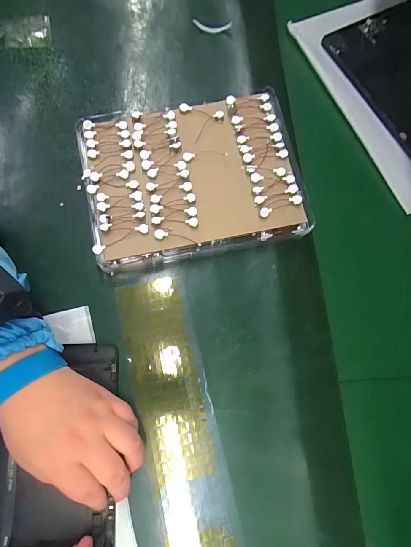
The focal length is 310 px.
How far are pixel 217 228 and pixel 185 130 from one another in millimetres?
115

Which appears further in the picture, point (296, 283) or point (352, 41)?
point (352, 41)

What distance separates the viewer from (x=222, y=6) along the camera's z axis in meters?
0.424

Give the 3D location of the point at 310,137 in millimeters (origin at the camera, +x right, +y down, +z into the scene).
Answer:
(136, -176, 466)

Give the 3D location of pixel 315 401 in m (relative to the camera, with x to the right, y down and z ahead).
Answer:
(0.102, 0.123, 0.287)

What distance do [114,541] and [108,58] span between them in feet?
1.696

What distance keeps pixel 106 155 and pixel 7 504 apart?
342 millimetres

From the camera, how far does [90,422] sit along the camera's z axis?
0.215 metres

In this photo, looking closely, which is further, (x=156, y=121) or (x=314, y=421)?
(x=156, y=121)

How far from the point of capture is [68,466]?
0.643ft

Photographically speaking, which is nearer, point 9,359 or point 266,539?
point 9,359

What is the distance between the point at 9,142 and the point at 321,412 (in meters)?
0.439

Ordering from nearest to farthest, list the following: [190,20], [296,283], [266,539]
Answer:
[266,539] < [296,283] < [190,20]

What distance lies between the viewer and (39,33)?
1.356ft

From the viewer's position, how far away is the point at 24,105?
36.5cm

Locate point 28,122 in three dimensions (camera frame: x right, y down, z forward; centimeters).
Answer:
(-20.3, -16.7, 36.2)

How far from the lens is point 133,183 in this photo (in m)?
0.321

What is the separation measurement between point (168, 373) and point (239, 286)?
0.113 metres

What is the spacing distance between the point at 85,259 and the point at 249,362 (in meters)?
0.198

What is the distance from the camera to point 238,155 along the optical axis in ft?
1.111

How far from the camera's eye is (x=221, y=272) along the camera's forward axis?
1.070ft

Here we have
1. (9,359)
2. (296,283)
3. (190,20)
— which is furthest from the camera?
(190,20)

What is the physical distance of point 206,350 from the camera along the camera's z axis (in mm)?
302
